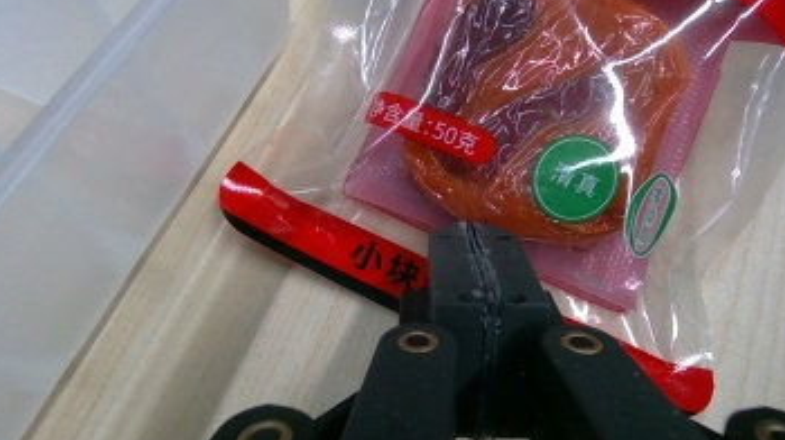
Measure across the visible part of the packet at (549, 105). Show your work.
Real span ≈ 13.2 cm
Endpoints: (328, 23), (765, 186)
Span in the image = √((765 − 328)² + (186 − 23)²) = 466 px
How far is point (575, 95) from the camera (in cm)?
11.2
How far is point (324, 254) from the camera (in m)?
0.11
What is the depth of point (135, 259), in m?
0.11
